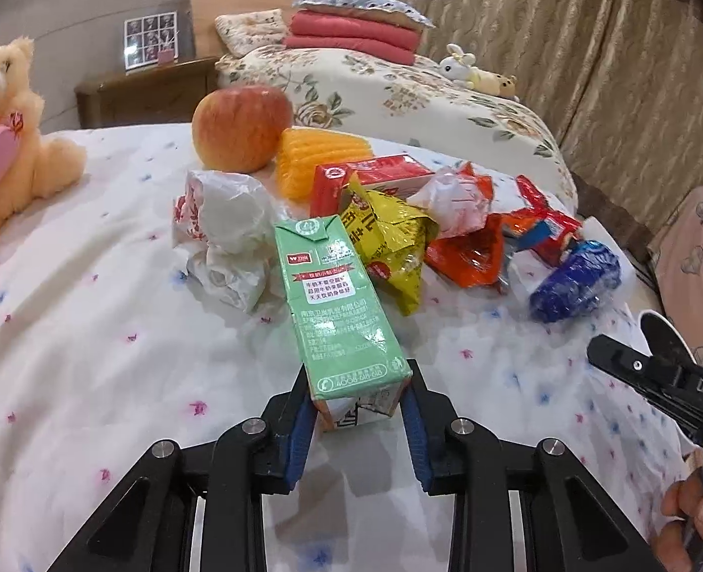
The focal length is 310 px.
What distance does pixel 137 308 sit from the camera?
5.57 inches

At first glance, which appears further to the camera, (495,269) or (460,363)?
(495,269)

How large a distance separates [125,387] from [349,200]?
0.481 feet

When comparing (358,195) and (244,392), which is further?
(358,195)

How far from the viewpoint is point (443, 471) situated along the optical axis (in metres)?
0.062

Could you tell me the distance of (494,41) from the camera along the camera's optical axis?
50.91 inches

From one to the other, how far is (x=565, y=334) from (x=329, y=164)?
202mm

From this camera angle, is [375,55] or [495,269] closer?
[495,269]

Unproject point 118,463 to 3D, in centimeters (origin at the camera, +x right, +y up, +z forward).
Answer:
(-9.8, -7.4, 8.6)

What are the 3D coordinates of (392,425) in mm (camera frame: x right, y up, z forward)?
(18, -62, 127)

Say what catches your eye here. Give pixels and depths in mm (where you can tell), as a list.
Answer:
- green milk carton [330,302]: 111 mm
- yellow wrapper [391,241]: 131 mm
- teddy bear [3,125]
- red wrapper [542,216]
- floral bed [421,95]: 811 mm
- red carton [371,176]: 189 mm

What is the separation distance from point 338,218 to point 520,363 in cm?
13.2

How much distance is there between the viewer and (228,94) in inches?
7.84

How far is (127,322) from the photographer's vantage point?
134 mm

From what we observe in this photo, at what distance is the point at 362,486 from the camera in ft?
0.350

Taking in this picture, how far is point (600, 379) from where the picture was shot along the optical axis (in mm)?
160

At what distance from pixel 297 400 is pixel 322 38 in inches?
54.50

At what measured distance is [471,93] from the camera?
2.956ft
